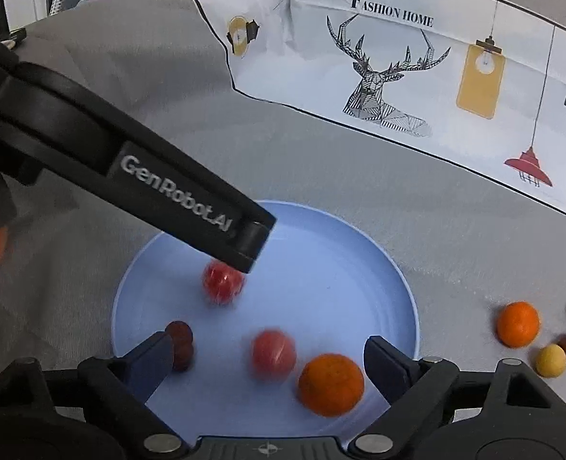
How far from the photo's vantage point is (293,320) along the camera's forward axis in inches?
9.21

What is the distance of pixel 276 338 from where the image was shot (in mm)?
200

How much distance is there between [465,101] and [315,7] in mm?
268

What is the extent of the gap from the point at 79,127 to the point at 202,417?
17.2 centimetres

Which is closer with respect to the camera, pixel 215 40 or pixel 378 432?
pixel 378 432

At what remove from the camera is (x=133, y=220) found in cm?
29.5

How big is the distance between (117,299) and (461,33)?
21.43 inches

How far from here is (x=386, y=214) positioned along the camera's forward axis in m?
0.32

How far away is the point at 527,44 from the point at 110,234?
0.59 metres

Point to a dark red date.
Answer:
[181, 343]

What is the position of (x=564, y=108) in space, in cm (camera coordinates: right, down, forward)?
(41.4, -18.7, 38.5)

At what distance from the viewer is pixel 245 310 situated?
237mm

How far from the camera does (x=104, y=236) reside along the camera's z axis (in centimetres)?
27.8

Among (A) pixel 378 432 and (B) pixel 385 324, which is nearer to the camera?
(A) pixel 378 432

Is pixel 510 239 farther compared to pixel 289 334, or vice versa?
pixel 510 239

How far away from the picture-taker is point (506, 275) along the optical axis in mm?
277

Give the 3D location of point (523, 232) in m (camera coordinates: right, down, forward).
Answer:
(0.255, -0.002, 0.320)

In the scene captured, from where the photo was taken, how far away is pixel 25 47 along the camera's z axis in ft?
0.73
